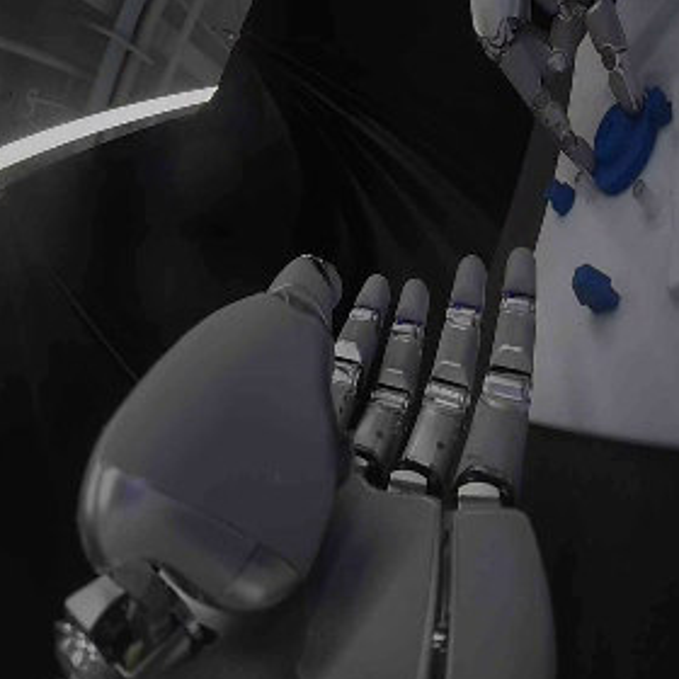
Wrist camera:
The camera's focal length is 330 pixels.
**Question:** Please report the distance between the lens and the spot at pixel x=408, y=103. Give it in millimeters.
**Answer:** Approx. 1165 mm.

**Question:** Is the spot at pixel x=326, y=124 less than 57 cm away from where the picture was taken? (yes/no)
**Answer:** No.

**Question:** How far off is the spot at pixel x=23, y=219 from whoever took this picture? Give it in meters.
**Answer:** Approx. 0.529 m.

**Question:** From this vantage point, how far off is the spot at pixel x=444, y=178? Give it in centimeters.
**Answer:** Approx. 119.8 cm.

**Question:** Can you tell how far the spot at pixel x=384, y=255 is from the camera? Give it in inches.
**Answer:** Approx. 46.1 in.

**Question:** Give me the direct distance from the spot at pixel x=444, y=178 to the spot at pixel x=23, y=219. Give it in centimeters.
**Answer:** Approx. 137.4 cm.

